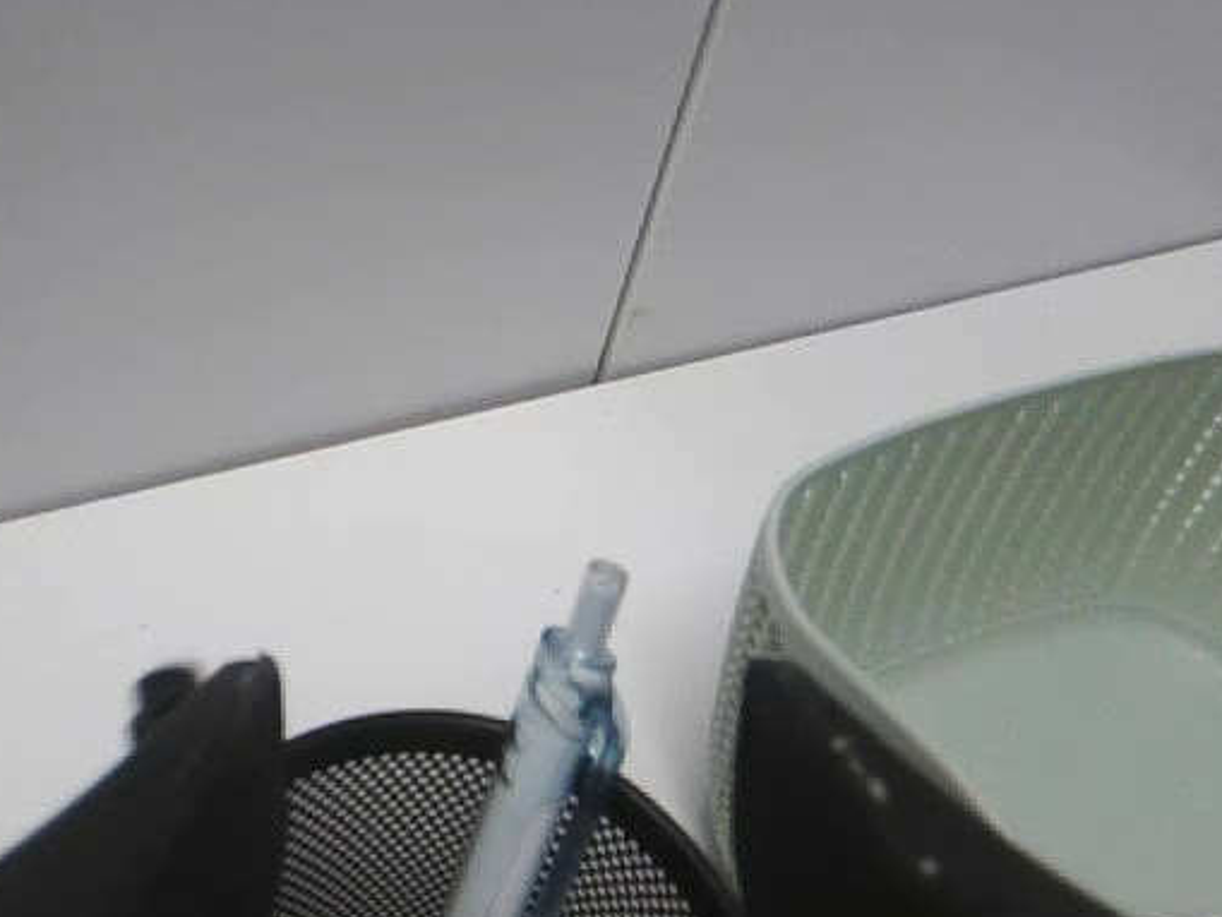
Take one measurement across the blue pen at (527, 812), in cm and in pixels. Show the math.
Actual span ~ 1.5 cm
Endpoints: (489, 799), (592, 836)
Span in the image = sqrt((592 - 489)**2 + (836 - 799)**2) = 109 px
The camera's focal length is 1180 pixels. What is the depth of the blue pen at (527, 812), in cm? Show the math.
Distance from the camera = focal length * actual span / span in the image = 1180 * 1.5 / 109 = 16.2 cm
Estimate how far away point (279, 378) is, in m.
0.321
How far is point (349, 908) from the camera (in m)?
0.169
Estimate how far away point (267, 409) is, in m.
0.326
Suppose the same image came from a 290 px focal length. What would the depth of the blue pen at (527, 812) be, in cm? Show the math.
Distance from the camera = focal length * actual span / span in the image = 290 * 1.5 / 109 = 4.0 cm
